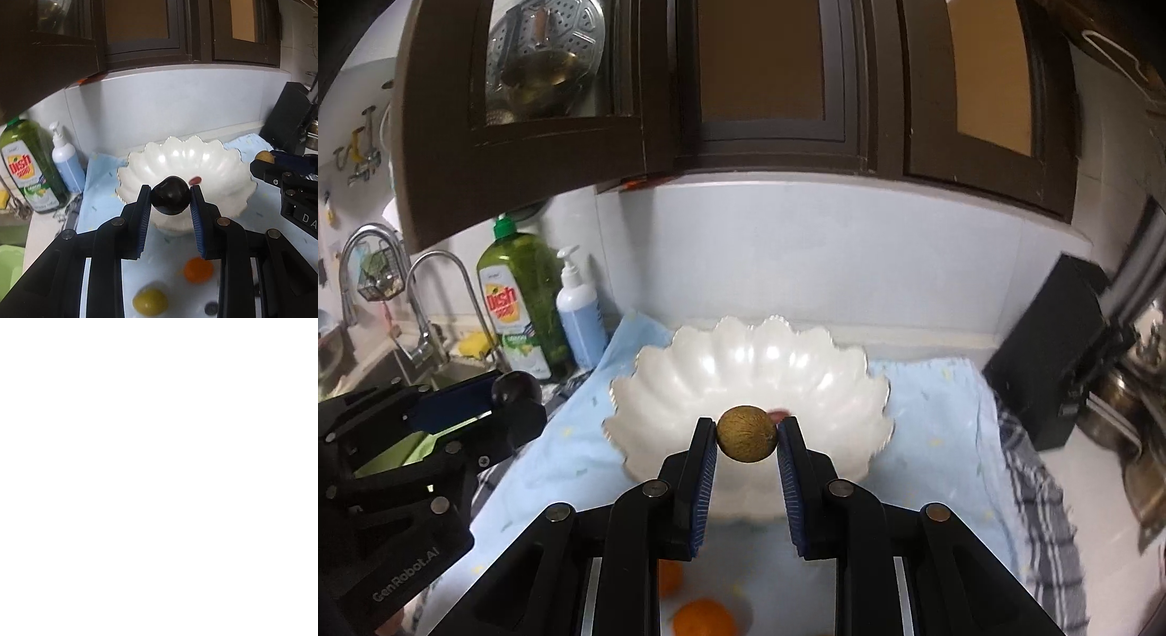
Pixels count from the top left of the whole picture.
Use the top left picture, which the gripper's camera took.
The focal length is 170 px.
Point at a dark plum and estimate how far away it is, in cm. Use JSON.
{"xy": [171, 198], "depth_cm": 11.0}
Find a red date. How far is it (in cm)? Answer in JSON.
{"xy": [195, 180], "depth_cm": 38.1}
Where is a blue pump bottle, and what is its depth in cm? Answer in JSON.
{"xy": [67, 157], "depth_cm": 32.3}
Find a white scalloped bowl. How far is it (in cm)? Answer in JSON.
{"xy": [214, 160], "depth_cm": 42.0}
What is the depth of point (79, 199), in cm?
35.3
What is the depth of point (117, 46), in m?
0.435
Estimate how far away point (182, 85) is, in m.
0.411
